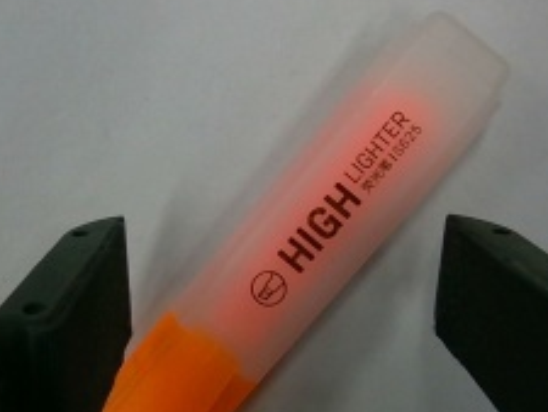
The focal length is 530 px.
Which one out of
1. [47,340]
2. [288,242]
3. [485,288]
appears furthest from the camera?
[288,242]

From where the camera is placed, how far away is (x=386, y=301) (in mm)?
116

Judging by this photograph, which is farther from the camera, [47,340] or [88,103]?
[88,103]

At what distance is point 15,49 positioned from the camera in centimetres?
11.6

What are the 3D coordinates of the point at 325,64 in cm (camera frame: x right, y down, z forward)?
(1.1, -3.1, 11.6)

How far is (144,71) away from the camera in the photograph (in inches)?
4.56

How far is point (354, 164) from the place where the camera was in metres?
0.104

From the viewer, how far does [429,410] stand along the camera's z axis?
0.116 metres

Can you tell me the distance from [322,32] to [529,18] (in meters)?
0.044

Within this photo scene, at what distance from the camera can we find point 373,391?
116mm

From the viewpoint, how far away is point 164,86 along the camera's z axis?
0.116 metres

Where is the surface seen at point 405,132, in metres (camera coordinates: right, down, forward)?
(0.025, -0.014, 0.104)

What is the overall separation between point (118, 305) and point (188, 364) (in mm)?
23

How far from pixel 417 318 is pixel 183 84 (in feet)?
0.237

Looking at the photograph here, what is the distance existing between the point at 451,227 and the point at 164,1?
0.077 meters

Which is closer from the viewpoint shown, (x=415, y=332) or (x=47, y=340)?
(x=47, y=340)

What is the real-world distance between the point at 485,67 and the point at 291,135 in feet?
0.135

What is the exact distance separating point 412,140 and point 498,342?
0.041m

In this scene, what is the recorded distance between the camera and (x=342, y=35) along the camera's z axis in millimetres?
117

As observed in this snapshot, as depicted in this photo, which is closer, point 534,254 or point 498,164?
point 534,254

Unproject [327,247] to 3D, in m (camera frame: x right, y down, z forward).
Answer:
(0.010, 0.008, 0.103)

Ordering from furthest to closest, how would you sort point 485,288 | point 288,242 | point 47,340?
point 288,242 > point 485,288 > point 47,340

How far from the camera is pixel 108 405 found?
10.3cm
